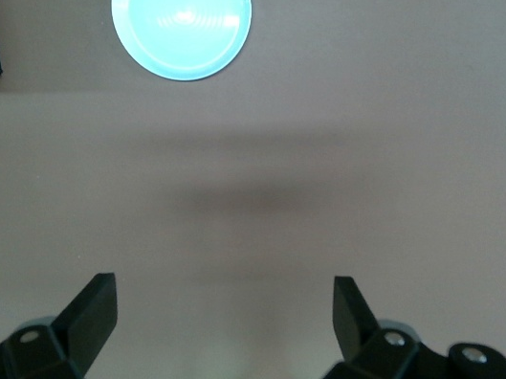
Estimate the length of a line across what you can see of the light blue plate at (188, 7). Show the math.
Physical size ≈ 18.7 cm
Opposite edges: (112, 7), (251, 7)
Size in pixels = 251 - 112 = 139 px
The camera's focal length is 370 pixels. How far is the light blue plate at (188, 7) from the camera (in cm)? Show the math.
Distance from the camera = focal length · physical size / size in pixels = 370 · 18.7 / 139 = 49.8 cm
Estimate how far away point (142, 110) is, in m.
0.54
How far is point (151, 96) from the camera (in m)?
0.53
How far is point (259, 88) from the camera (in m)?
0.54
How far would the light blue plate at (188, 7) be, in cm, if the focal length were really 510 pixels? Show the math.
Distance from the camera = focal length · physical size / size in pixels = 510 · 18.7 / 139 = 68.6 cm
